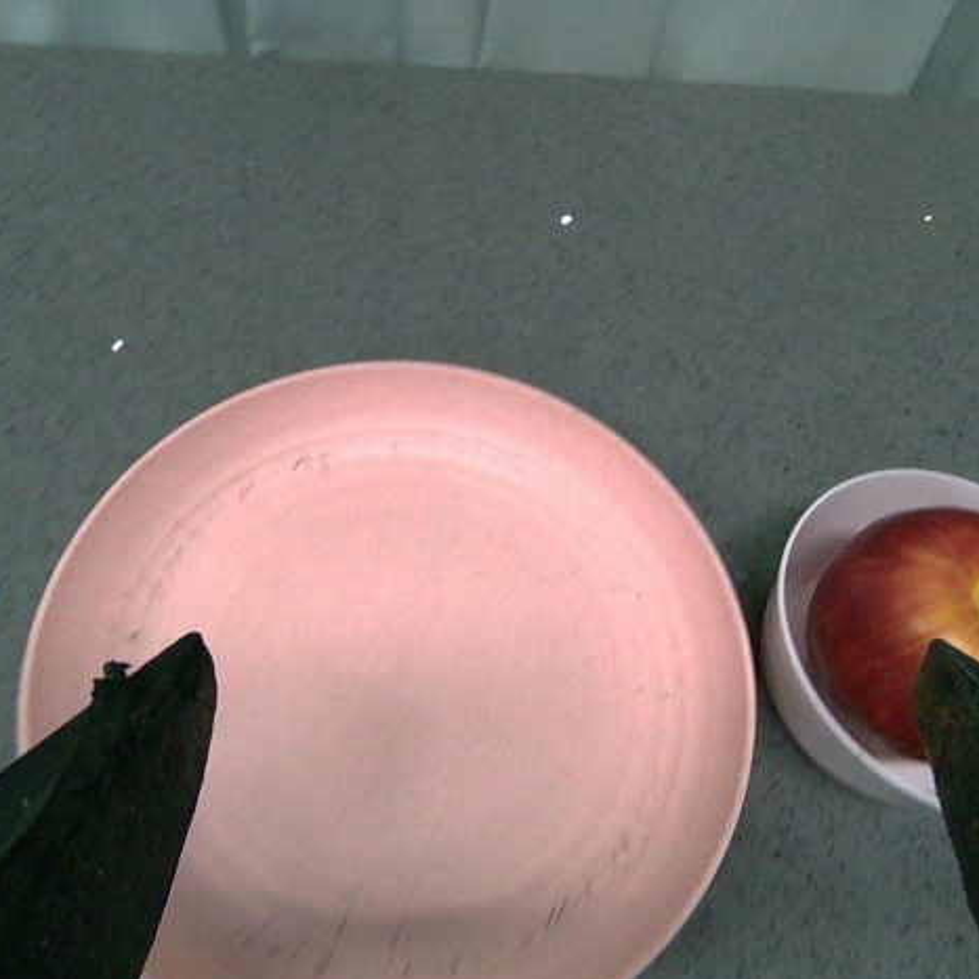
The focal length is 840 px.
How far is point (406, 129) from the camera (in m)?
0.43
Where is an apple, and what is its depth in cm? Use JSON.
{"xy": [954, 610], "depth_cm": 23.4}
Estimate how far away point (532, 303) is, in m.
0.38
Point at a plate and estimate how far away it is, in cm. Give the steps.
Position in the image: (387, 673)
Edges: (19, 684), (755, 684)
Size in pixels = 755 - 19 = 736 px
Real size: about 22.0 cm
Depth = focal length * real size / size in pixels = 840 * 22.0 / 736 = 25.1 cm
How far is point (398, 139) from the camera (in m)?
0.43
